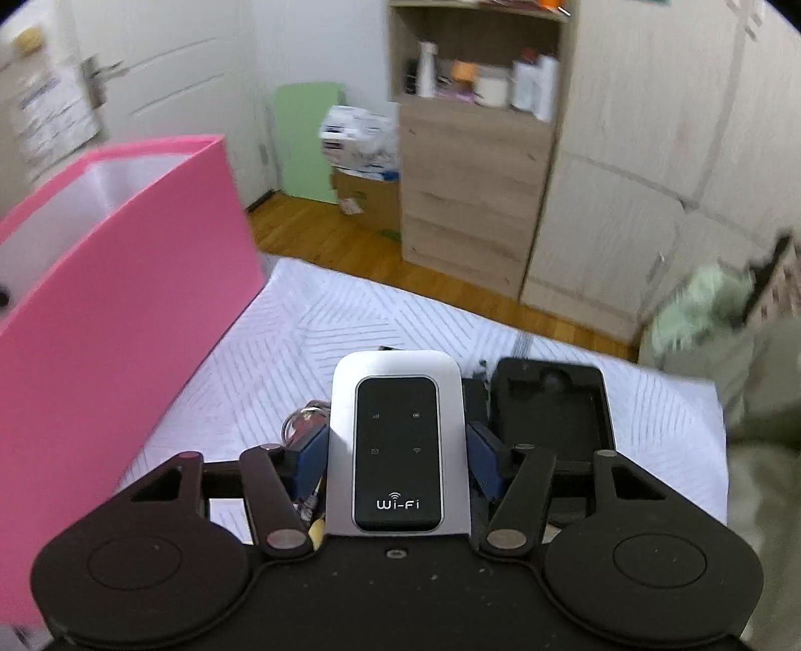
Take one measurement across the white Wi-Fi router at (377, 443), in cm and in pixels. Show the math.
True span: about 4.6 cm
Edges: (329, 443), (465, 443)
Apparent span = 465 - 329 = 136 px
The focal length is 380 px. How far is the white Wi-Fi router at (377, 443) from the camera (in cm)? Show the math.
Distance = focal length * true span / apparent span = 380 * 4.6 / 136 = 12.9 cm
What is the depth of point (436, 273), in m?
1.347
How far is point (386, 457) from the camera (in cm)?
11.8
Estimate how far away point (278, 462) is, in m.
0.093
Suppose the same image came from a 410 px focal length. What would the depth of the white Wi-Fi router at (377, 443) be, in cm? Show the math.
Distance = focal length * true span / apparent span = 410 * 4.6 / 136 = 13.9 cm
